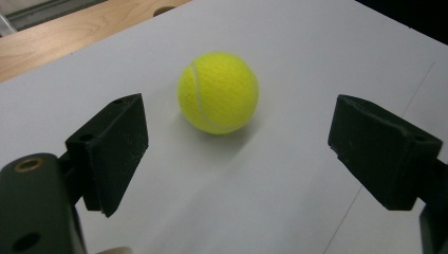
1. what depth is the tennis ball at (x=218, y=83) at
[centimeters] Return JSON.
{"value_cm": 16.3}
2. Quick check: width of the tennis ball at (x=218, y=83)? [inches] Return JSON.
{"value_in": 2.5}
